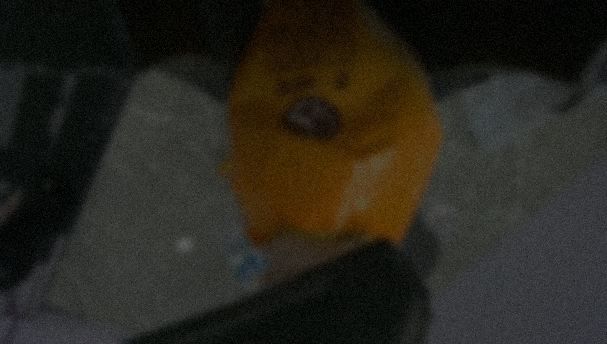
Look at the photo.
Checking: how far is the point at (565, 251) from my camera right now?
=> 51.8 centimetres
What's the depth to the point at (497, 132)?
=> 45.1 centimetres
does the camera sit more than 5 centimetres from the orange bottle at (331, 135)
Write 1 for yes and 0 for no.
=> 1
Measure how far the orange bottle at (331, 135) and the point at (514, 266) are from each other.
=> 67.2 centimetres
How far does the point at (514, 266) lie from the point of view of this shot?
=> 57.6 centimetres
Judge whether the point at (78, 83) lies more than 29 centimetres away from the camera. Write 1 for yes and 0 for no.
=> 1
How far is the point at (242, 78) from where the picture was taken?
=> 7.2 centimetres
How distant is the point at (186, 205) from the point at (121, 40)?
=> 53.6 centimetres
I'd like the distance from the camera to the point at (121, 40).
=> 3.2 centimetres
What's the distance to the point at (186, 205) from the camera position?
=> 53.0 centimetres
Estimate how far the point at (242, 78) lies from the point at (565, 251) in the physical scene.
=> 65.9 centimetres
